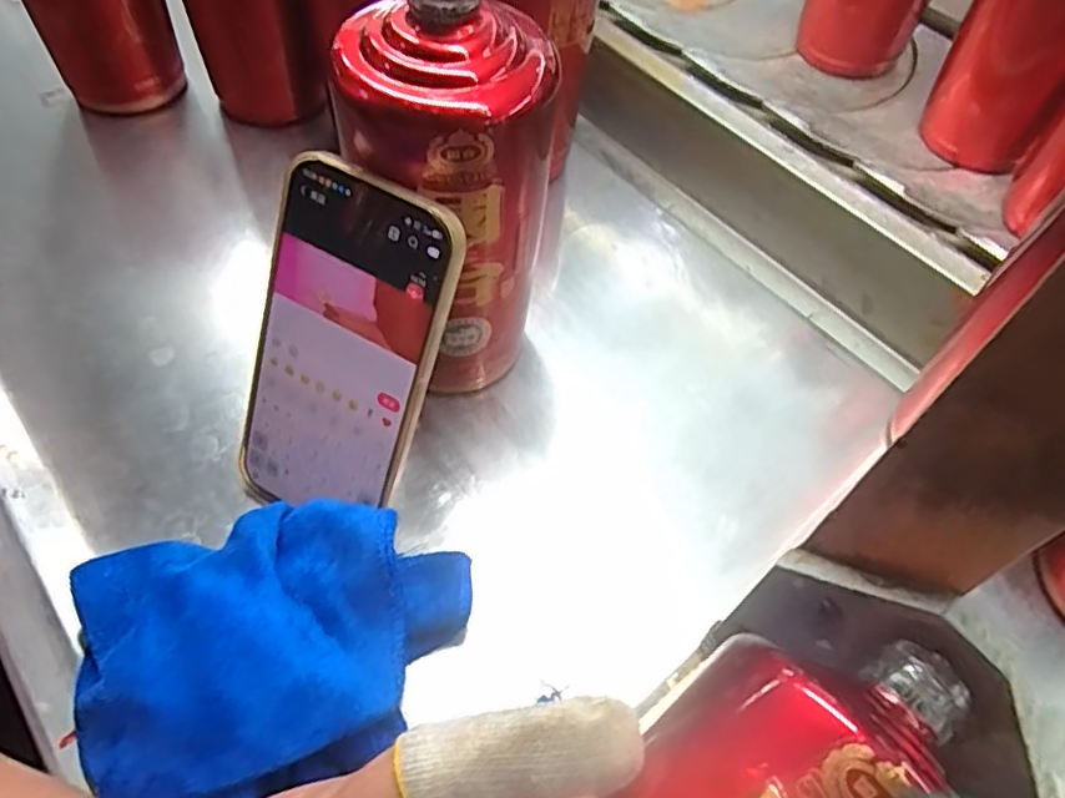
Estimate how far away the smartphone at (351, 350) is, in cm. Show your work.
Edges: (356, 166), (296, 503)
True span parallel to the image plane ≈ 14.1 cm
Span in the image = sqrt((356 - 296)^2 + (503 - 166)^2) = 342 px
Focal length ≈ 730 px
Distance from the camera = focal length * true span / span in the image = 730 * 14.1 / 342 = 30.1 cm
